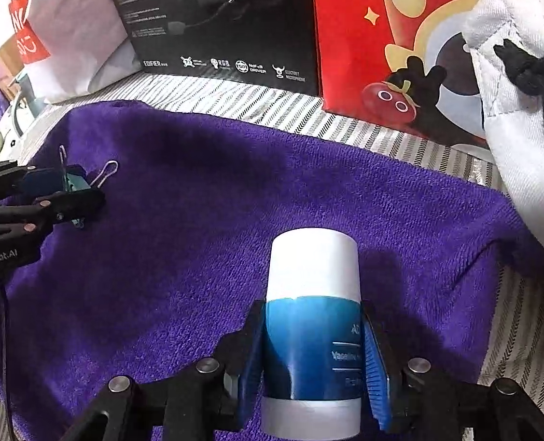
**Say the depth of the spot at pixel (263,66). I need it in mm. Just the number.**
204

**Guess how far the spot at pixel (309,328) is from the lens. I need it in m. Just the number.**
0.089

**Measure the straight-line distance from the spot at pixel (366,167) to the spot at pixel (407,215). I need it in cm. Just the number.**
2.8

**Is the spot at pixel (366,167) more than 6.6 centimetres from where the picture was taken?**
Yes

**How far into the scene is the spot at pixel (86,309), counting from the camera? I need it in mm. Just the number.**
149

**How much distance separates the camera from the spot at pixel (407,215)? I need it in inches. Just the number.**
4.7

